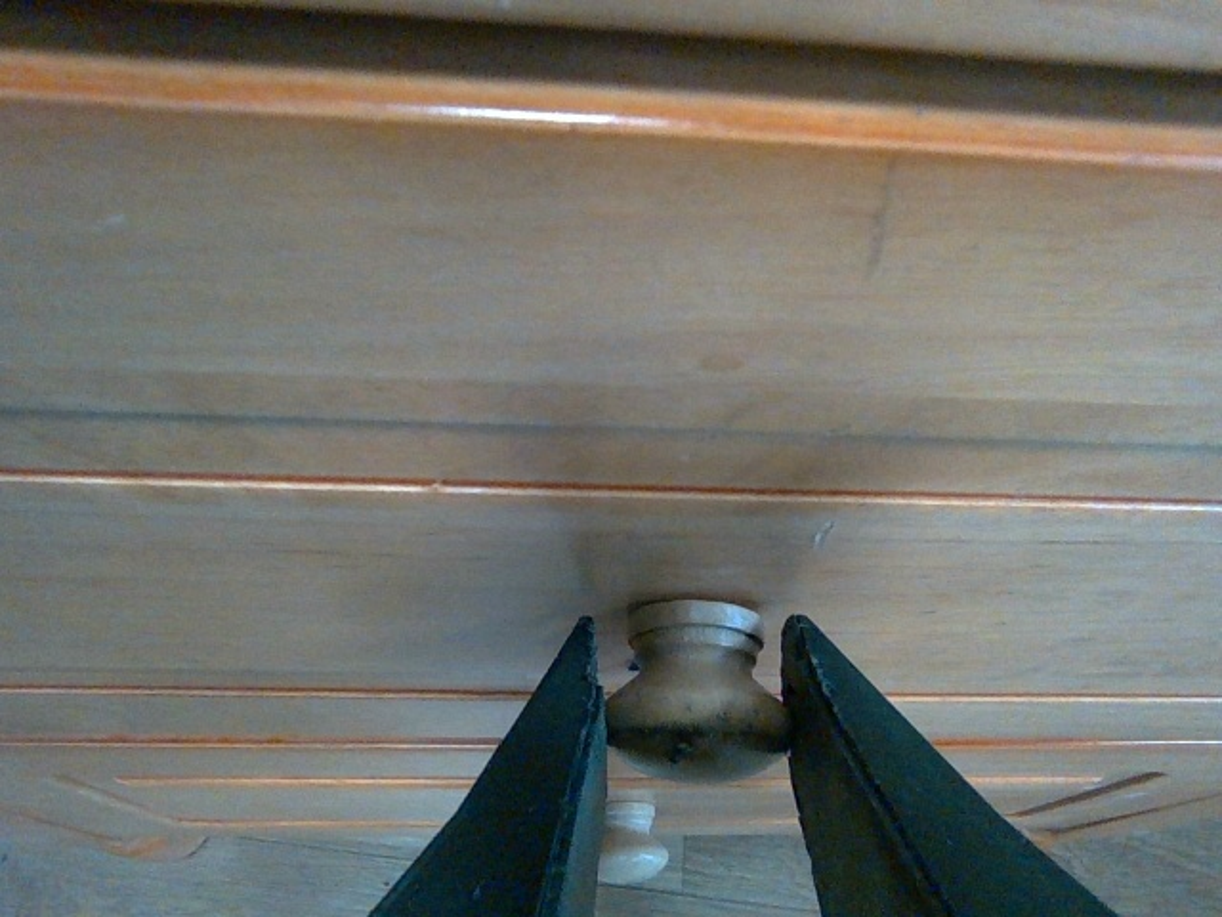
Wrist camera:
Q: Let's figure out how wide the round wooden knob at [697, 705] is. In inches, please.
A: The round wooden knob at [697, 705]: about 0.7 inches.
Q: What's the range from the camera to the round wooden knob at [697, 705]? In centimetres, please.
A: 8.7 centimetres.
